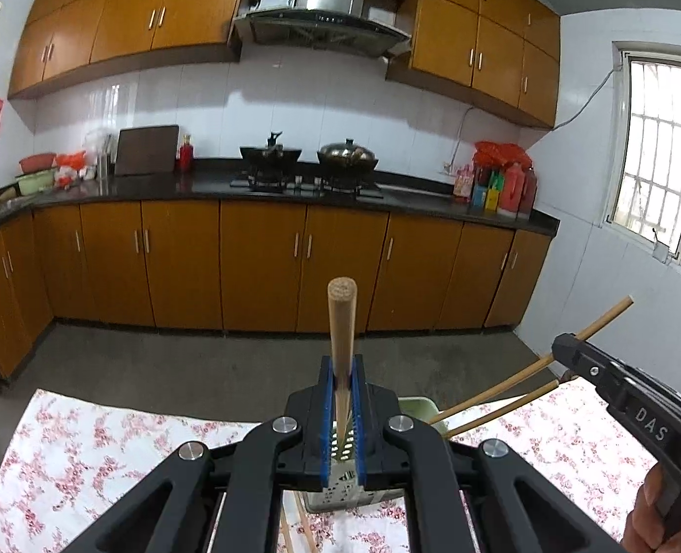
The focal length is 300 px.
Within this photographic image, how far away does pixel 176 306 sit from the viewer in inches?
53.74

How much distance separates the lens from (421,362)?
1.567 m

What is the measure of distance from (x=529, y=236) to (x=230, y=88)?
6.541 ft

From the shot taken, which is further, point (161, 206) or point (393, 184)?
point (393, 184)

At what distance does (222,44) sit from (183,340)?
1.519 metres

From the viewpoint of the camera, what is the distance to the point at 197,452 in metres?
0.063

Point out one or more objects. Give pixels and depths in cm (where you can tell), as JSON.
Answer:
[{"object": "stove counter", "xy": [295, 186], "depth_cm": 138.2}, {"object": "perforated metal utensil holder", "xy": [339, 498], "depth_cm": 27.0}, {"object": "floral-clothed table", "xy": [98, 451]}, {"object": "pale green tray", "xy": [418, 405], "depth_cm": 29.0}, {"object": "wooden chopstick", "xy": [341, 323]}]

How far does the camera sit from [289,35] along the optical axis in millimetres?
1217

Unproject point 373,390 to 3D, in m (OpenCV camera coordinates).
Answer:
(0.011, 0.038, 0.097)

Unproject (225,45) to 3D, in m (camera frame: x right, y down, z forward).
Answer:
(-0.555, -1.131, 1.077)

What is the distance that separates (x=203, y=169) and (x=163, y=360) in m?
1.108

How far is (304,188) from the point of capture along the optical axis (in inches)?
54.18

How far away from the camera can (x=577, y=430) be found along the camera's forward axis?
1.339ft

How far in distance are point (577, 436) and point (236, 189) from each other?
56.82 inches

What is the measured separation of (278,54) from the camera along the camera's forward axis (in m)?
1.420

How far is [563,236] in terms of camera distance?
1550mm

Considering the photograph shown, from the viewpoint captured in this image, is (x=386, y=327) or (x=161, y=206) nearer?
(x=161, y=206)
